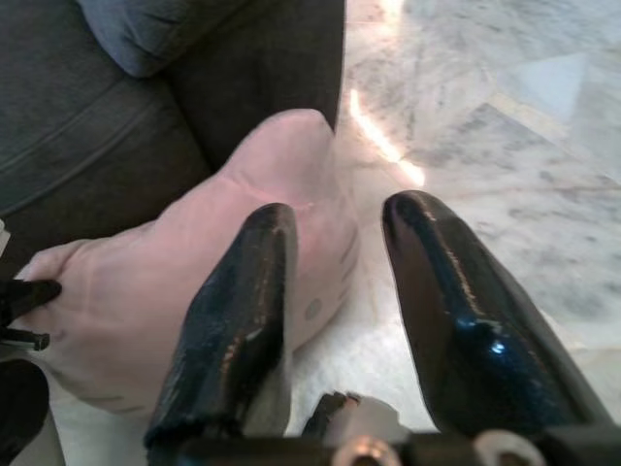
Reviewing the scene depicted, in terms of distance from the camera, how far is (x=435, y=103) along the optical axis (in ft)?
2.981

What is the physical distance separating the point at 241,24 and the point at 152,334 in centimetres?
33.3

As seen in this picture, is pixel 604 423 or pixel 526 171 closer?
pixel 604 423

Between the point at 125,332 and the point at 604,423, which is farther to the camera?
the point at 125,332

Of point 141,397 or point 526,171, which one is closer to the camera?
point 141,397

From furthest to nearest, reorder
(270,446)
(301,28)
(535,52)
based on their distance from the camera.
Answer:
(535,52), (301,28), (270,446)

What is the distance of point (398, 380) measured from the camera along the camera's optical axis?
59.0cm

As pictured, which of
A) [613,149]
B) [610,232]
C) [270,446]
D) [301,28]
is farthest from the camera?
[613,149]

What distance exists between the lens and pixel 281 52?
17.22 inches

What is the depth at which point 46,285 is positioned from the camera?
372 mm

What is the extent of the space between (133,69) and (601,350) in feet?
2.388

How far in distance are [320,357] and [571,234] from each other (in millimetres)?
496

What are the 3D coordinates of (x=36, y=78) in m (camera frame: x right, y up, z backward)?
(-0.262, 0.139, -0.379)

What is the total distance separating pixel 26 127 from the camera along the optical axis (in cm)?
37.2

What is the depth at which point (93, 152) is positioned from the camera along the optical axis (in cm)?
39.3

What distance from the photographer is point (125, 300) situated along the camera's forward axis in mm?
401

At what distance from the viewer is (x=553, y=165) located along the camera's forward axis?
2.577 ft

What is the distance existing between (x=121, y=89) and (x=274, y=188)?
181 mm

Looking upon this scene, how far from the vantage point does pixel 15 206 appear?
1.287ft

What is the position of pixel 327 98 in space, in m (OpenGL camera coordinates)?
(0.026, 0.170, -0.533)

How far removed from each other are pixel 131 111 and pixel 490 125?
747 millimetres

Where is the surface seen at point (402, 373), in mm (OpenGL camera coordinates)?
(143, -229, -595)

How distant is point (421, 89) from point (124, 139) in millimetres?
745
